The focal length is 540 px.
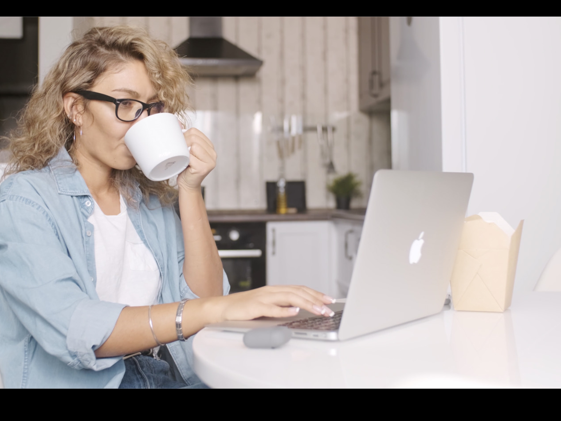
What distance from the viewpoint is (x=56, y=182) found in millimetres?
990

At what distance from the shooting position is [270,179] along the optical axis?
12.0 ft

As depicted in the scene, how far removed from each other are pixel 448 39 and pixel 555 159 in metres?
0.51

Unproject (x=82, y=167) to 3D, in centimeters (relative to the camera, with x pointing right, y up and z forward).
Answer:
(-41, 9, 110)

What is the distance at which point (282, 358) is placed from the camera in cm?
67

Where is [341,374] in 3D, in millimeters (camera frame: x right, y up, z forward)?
(70, -188, 623)

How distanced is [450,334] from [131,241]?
653 mm

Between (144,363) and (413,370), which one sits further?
(144,363)

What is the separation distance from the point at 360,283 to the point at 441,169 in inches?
46.6

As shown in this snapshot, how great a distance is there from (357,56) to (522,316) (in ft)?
9.96

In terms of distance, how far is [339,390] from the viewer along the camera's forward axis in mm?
589

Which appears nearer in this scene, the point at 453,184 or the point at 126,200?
the point at 453,184

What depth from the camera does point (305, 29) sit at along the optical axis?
3686 mm

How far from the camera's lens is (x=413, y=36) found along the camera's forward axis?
206 centimetres

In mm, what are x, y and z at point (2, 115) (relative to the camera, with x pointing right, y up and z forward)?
(-1898, 649, 3645)

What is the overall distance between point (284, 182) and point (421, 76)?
5.39 ft

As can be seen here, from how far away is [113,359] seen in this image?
2.63ft

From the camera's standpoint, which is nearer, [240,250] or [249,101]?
[240,250]

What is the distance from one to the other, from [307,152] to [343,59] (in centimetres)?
68

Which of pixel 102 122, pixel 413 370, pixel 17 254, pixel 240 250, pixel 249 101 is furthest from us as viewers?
pixel 249 101

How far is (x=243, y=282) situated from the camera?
3.04 meters

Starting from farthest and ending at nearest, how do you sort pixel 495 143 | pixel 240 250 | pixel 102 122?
pixel 240 250 > pixel 495 143 > pixel 102 122

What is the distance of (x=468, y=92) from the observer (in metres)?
1.76
